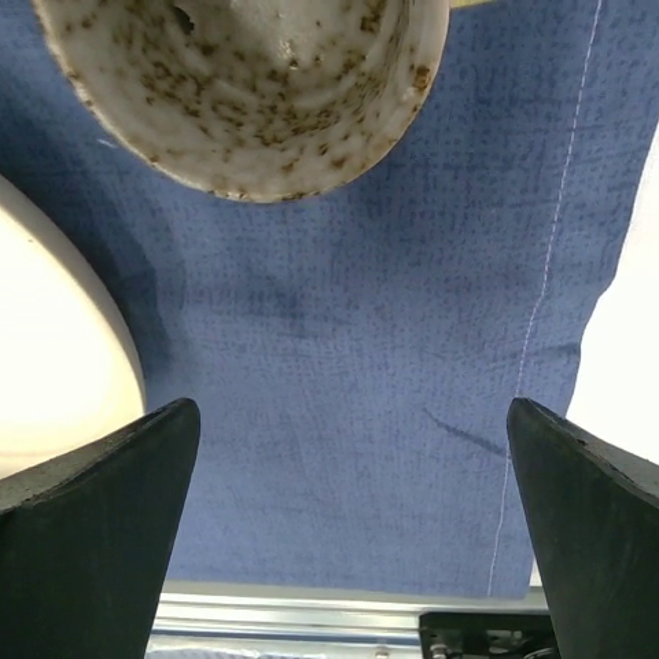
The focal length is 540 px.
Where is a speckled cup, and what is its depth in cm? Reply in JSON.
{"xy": [250, 99], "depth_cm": 13.3}
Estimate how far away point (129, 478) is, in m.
0.104
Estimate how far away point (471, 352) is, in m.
0.182
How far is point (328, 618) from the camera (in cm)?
37.6
